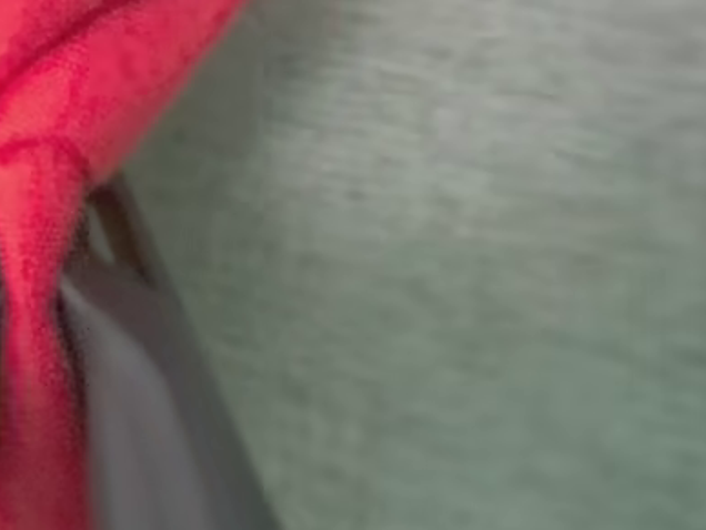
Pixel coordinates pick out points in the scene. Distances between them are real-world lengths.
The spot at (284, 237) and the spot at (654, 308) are 1.5 inches apart.
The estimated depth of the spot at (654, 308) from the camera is 4.3 inches.
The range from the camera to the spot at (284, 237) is 4.5 inches.
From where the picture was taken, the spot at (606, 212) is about 4.3 inches away.
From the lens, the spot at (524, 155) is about 4.3 inches away.
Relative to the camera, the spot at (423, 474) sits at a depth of 4.6 inches.
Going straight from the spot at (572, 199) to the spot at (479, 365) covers 0.8 inches.
